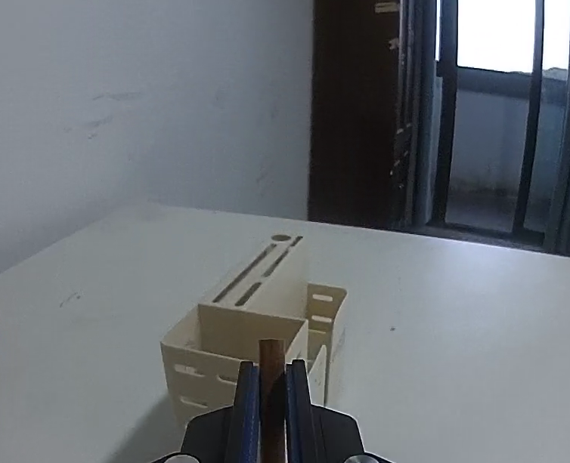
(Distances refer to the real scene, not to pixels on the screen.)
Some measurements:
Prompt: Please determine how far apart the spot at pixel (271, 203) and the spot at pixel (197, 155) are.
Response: 26.0 in.

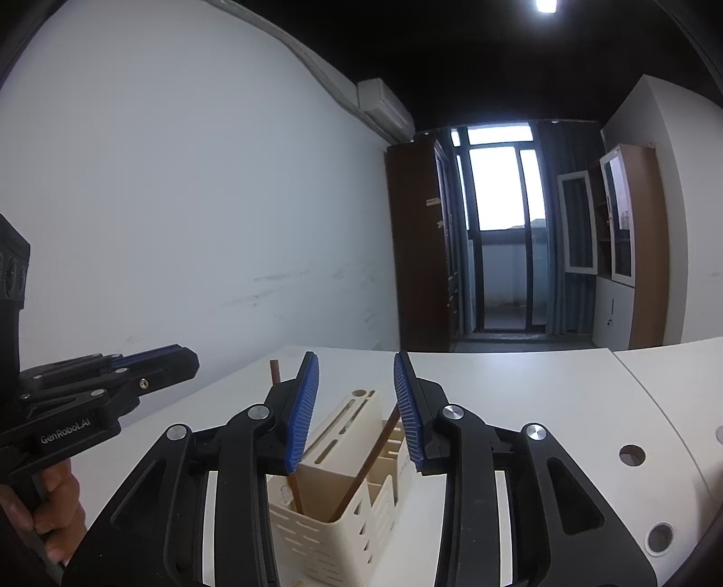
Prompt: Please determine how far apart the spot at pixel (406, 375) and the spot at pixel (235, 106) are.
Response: 47.2 in.

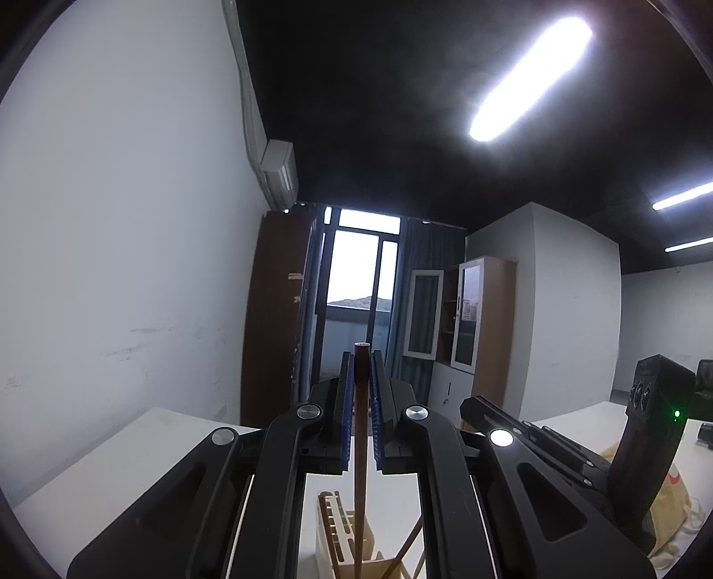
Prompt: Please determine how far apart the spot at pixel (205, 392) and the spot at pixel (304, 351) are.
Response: 72.2 in.

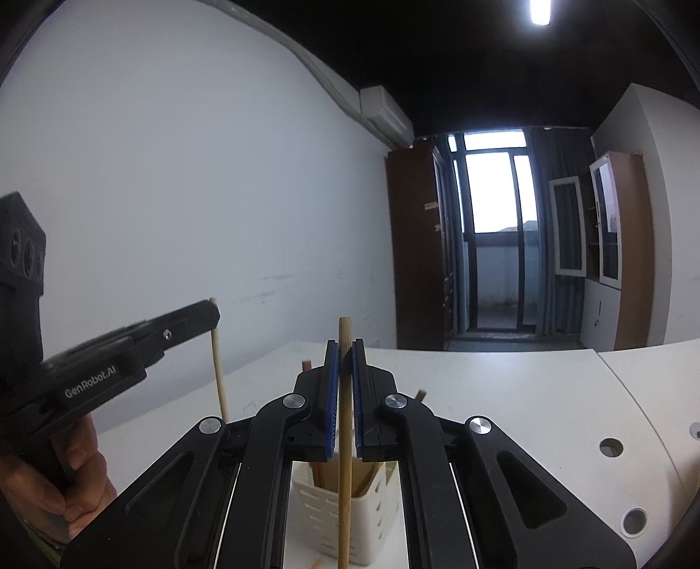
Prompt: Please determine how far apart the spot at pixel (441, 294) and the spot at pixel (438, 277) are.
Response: 5.8 in.

